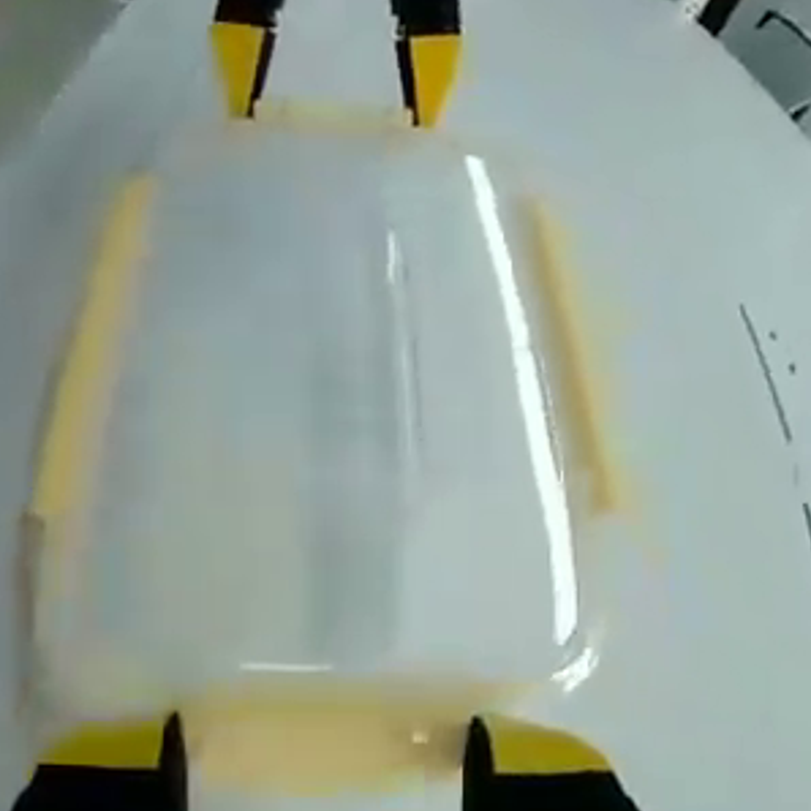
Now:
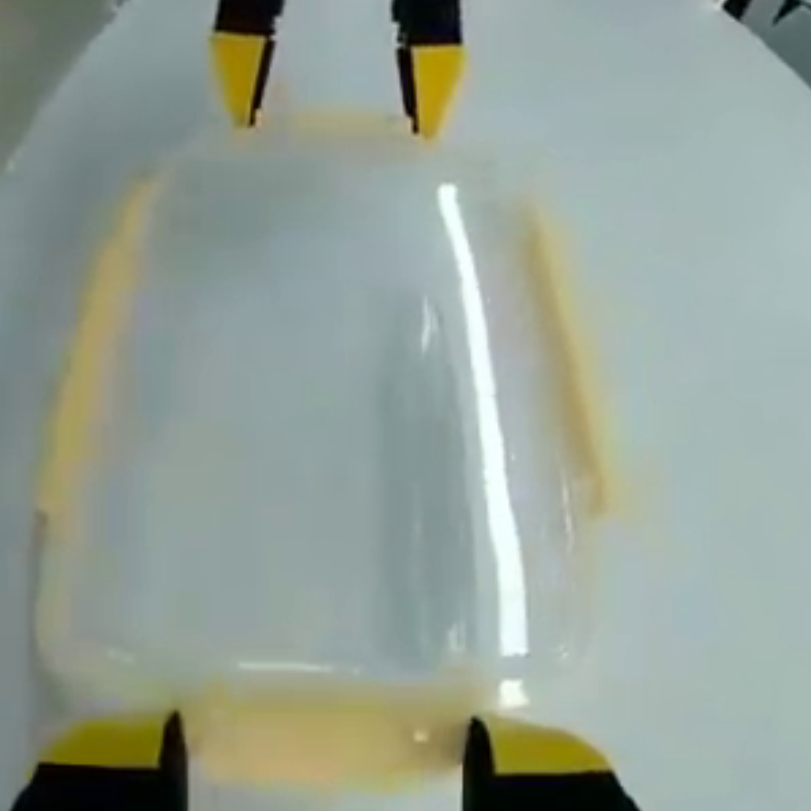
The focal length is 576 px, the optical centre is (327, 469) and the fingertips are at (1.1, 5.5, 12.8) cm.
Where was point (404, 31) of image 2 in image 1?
[402, 23]
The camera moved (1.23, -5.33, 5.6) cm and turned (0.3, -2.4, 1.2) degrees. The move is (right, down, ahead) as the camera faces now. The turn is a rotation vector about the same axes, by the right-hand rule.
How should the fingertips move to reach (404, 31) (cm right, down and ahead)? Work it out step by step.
Match in image 1: (402, 23)
Lens distortion: too large to triangulate
Estimated depth ~ 16.5 cm
Right of the camera ~ 2.8 cm
Down from the camera ~ -16.2 cm
Offset = (right, down, depth) - fingertips = (2.8, -16.2, 16.5) - (1.1, 5.5, 12.8) = (1.7, -21.7, 3.7) cm
Would the fingertips close on that exact spot? no
